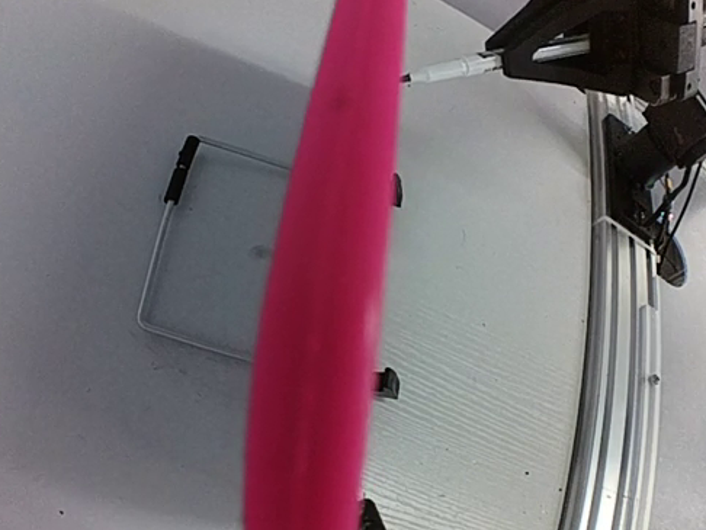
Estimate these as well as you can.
The depth of the point at (169, 392) is twenty-seven centimetres.
Between the point at (407, 484) and the point at (618, 39), the one closer to the camera is the point at (618, 39).
The point at (269, 60) has a depth from the camera of forty-three centimetres.
